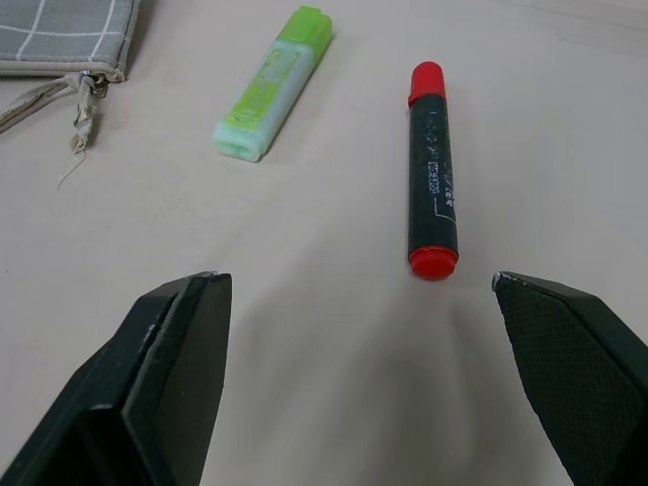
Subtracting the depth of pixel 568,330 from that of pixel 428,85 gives one hundred eight millimetres.
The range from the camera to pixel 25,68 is two hundred two millimetres.
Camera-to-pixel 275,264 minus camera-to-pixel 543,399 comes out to sixty-seven millimetres.
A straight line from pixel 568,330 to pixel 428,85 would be one hundred thirty-nine millimetres long.
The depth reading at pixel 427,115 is one hundred seventy millimetres.
